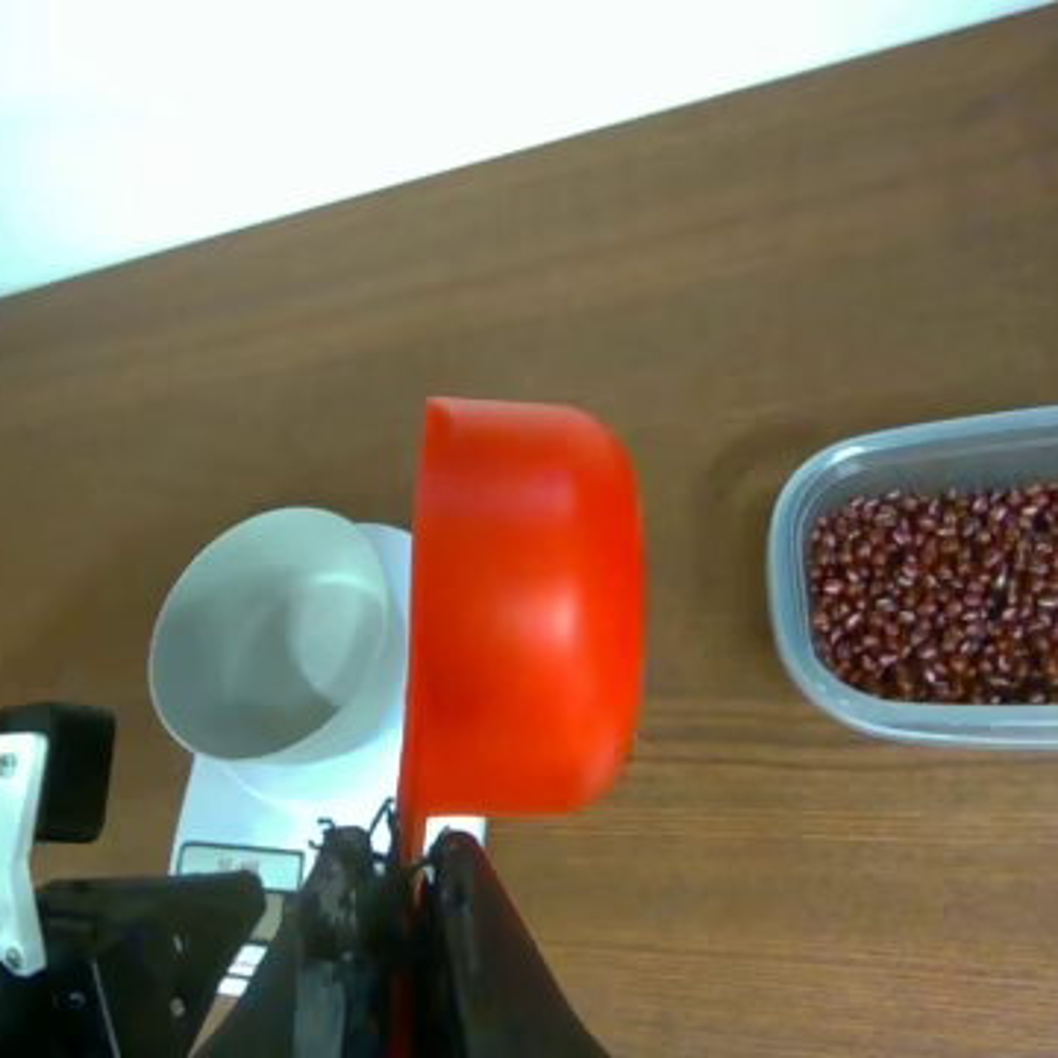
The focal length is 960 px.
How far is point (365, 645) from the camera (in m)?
0.442
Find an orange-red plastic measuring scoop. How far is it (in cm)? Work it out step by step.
Position in the image: (527, 509)
Edges: (412, 626), (641, 639)
Span in pixels = sqrt((641 - 412)^2 + (639 - 626)^2) = 229 px
Actual span: about 2.4 cm
Distance = focal length * actual span / span in pixels = 960 * 2.4 / 229 = 10.1 cm
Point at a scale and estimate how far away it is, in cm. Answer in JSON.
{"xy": [254, 812], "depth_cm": 44.6}
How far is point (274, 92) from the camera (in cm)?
61.9
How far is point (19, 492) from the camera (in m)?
0.672
